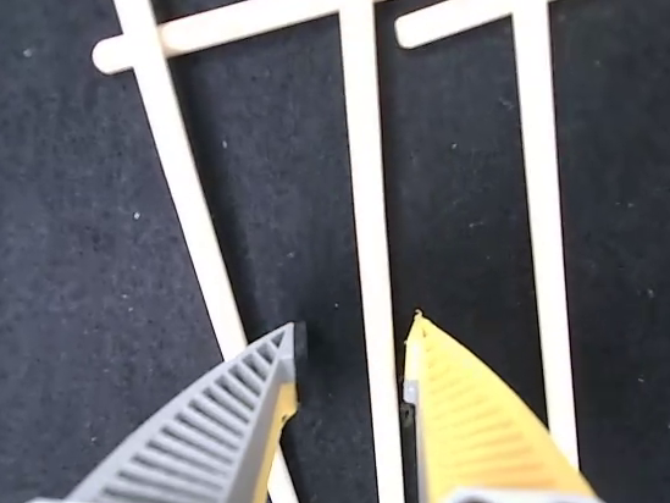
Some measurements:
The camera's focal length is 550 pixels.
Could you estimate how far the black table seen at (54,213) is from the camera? About 0.116 m
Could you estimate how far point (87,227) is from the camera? About 0.116 m
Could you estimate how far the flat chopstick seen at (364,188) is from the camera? About 0.111 m
